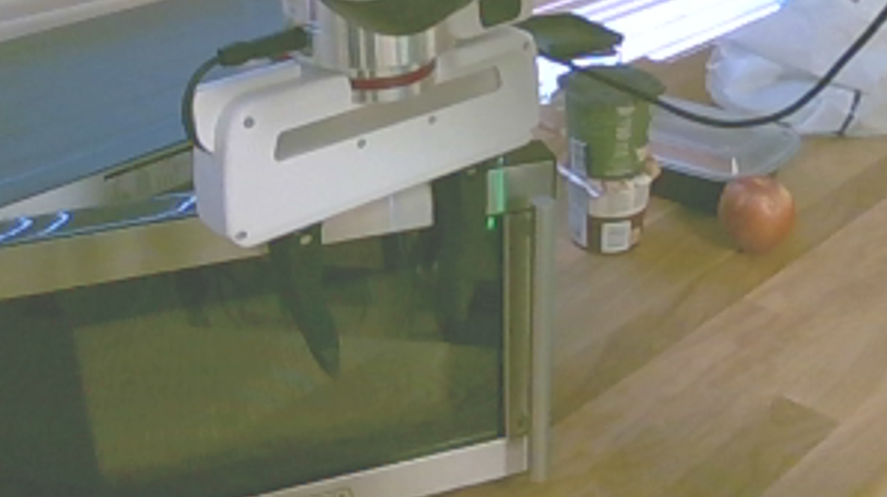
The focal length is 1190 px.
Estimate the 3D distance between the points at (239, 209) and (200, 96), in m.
0.06
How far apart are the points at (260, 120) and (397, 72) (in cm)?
7.3
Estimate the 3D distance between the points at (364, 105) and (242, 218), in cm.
8.3
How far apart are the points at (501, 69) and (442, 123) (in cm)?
4.6
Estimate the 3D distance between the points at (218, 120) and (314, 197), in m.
0.07
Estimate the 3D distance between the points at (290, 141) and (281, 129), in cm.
0.8
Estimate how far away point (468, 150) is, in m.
0.65
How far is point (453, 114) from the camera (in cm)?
63.1
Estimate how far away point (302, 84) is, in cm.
56.5
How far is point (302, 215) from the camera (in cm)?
58.9
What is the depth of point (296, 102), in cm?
56.5
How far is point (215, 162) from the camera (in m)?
0.56
